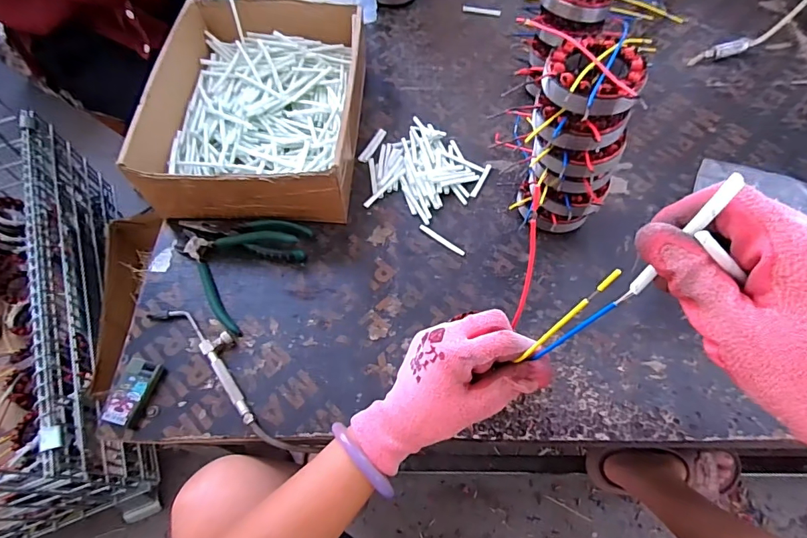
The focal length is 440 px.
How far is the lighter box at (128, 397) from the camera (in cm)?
45.8
